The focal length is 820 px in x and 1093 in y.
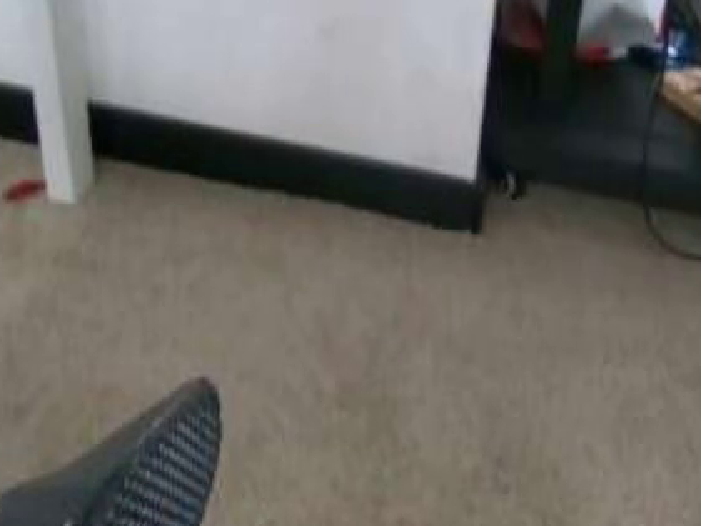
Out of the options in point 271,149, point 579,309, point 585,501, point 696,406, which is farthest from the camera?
point 271,149

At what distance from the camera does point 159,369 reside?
28.65 inches

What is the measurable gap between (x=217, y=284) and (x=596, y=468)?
0.386m

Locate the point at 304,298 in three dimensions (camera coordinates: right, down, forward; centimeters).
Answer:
(-4.1, 2.8, 81.7)

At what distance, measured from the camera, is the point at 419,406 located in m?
0.713

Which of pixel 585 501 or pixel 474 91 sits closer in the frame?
pixel 585 501

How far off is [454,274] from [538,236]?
0.135 metres

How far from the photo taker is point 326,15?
872 mm

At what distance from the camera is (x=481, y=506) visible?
63.2 cm

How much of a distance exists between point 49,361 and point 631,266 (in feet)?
1.992

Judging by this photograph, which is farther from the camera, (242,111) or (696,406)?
(242,111)

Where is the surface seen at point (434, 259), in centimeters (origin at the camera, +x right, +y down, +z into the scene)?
(9.5, -0.1, 88.4)

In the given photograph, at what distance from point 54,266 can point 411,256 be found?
35.1cm

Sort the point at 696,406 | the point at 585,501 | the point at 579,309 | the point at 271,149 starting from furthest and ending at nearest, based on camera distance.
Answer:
the point at 271,149 → the point at 579,309 → the point at 696,406 → the point at 585,501

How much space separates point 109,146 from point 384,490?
496mm

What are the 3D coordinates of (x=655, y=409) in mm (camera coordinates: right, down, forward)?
(288, 105, 729)

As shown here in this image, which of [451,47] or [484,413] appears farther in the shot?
[451,47]

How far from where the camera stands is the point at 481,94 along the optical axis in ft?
2.854

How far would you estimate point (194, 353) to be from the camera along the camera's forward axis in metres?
0.748

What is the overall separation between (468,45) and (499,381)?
0.911 feet

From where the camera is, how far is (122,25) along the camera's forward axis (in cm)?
92.0

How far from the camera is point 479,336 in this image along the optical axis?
0.791 metres

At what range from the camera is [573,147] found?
3.087 feet
